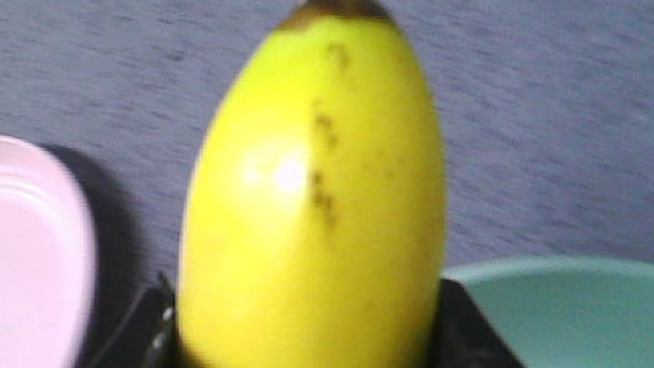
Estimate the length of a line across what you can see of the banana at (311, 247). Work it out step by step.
Real size ≈ 3.3 cm
Opposite edges: (183, 238), (441, 258)
Size in the image = √((441 - 183)² + (258 - 238)²) = 259 px
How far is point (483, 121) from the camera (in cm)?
30.8
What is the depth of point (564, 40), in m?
0.313
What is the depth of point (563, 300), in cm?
18.6
